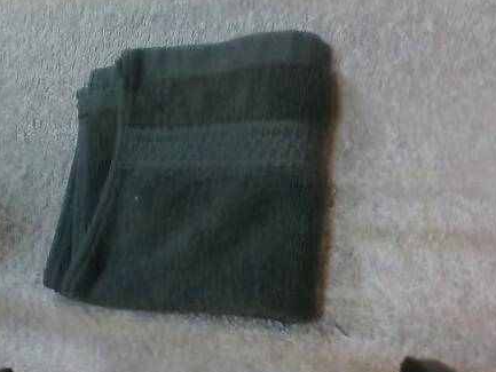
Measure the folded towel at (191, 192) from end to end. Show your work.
Real size ≈ 16.9 cm
Edges: (182, 312), (203, 45)
Apparent size = √((203 − 182)² + (312 − 45)²) = 268 px
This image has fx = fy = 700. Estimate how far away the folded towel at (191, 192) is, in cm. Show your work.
Distance from the camera = focal length × real size / apparent size = 700 × 16.9 / 268 = 44.1 cm
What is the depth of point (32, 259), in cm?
45.0
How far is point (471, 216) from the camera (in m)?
0.351
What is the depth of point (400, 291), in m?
0.354
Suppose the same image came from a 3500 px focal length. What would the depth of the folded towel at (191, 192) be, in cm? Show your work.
Distance from the camera = focal length × real size / apparent size = 3500 × 16.9 / 268 = 220.7 cm
